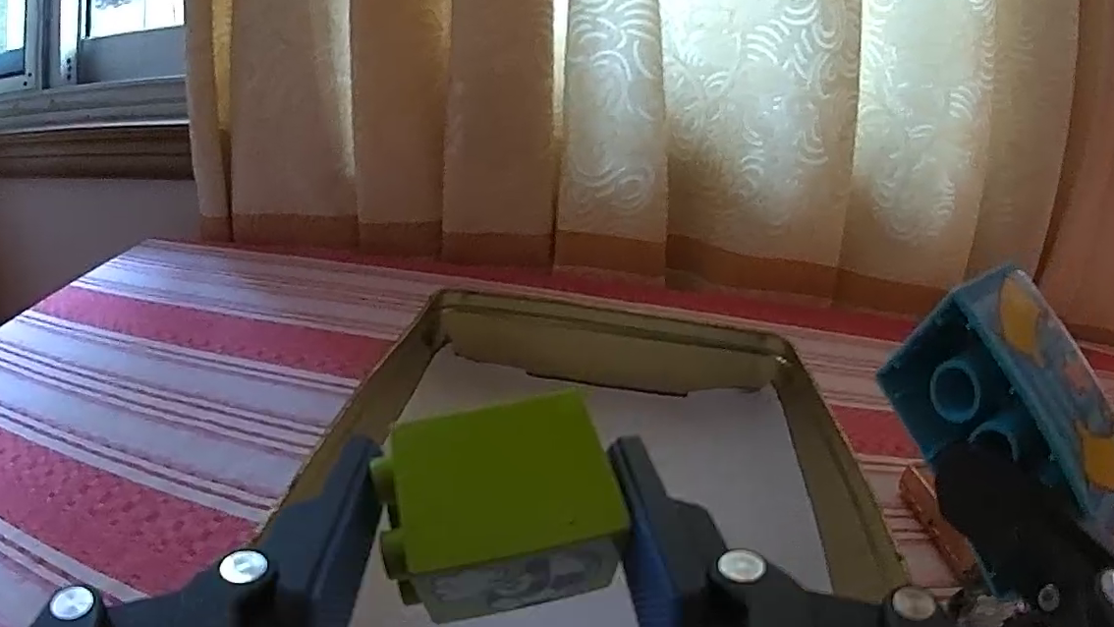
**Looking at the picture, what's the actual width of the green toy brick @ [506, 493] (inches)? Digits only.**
1.6

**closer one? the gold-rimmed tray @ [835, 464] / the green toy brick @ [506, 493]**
green toy brick

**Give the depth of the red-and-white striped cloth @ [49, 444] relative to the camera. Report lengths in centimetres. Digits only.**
23.6

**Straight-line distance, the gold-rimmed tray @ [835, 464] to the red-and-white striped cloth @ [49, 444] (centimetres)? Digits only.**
36.7

